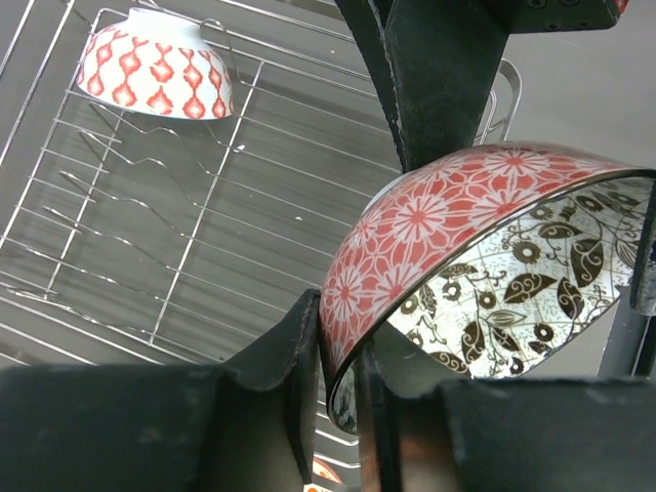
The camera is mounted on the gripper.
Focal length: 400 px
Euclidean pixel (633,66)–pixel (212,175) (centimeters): 41.4
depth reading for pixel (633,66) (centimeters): 37.5
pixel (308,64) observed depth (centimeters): 39.1
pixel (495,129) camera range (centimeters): 37.2
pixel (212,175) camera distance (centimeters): 38.4
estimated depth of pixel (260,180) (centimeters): 38.3
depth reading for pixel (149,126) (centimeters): 39.2
